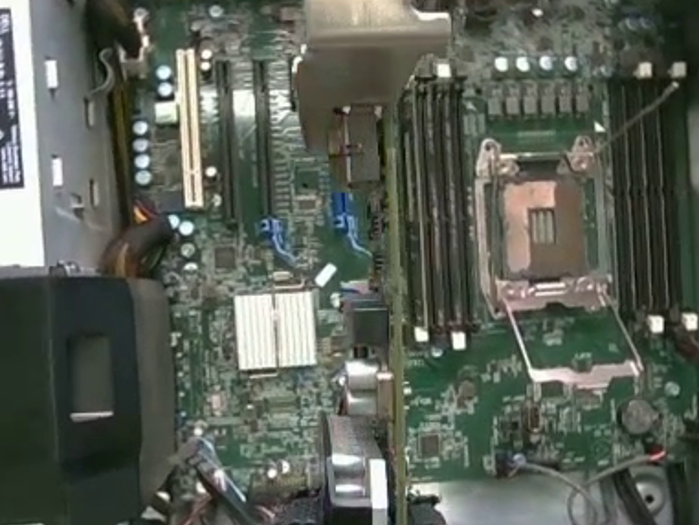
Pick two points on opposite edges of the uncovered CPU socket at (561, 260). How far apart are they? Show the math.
True size: about 7.8 cm
Opposite edges: (478, 277), (608, 251)
Apparent size = sqrt((608 - 478)^2 + (277 - 251)^2) = 133 px
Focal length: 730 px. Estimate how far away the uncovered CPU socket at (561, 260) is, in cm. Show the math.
Depth = focal length * true size / apparent size = 730 * 7.8 / 133 = 42.8 cm
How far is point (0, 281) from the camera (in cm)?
25.6
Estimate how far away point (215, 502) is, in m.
0.403
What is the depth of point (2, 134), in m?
0.256
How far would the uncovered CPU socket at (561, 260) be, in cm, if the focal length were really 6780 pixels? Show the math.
Depth = focal length * true size / apparent size = 6780 * 7.8 / 133 = 397.6 cm
